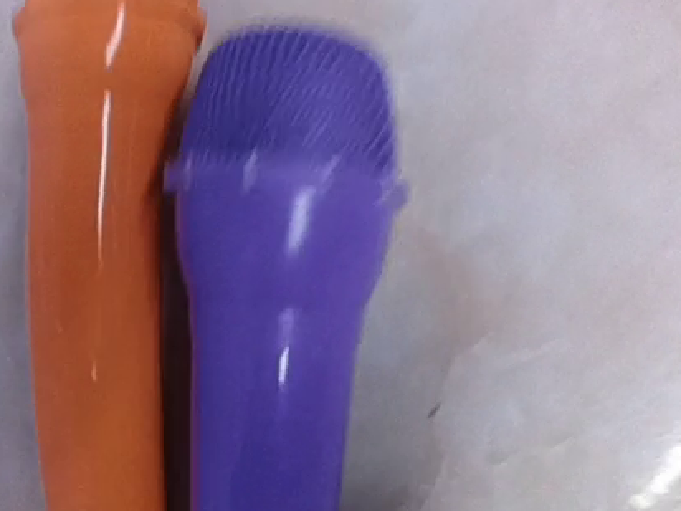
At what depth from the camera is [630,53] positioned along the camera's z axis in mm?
134

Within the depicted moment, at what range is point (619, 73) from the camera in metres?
0.134

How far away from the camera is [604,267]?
13.2 centimetres

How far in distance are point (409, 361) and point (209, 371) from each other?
5.2 centimetres

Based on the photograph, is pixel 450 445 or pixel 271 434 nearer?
pixel 271 434

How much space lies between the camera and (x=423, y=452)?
0.138m

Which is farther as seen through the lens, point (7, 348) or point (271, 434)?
point (7, 348)

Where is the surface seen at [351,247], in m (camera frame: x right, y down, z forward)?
(0.002, -0.002, 0.108)

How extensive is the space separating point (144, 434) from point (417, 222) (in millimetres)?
82

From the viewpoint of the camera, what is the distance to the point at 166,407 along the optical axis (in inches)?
5.44

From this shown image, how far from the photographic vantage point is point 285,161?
0.101 meters

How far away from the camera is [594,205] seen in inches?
5.26

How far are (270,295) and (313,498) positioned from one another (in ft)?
0.143

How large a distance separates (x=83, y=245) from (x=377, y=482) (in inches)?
3.58

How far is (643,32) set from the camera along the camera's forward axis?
5.23 inches

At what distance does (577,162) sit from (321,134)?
6.9 cm

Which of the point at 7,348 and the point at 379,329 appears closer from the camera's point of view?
the point at 379,329

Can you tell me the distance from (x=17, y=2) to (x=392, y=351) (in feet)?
0.565

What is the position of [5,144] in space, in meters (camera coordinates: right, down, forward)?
(-0.109, -0.038, 0.168)

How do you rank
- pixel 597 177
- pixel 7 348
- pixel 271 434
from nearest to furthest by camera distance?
pixel 271 434 < pixel 597 177 < pixel 7 348

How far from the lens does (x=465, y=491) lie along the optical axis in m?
0.135

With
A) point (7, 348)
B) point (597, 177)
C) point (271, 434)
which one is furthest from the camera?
point (7, 348)

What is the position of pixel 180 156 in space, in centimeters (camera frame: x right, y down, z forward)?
(-3.0, -1.9, 10.6)
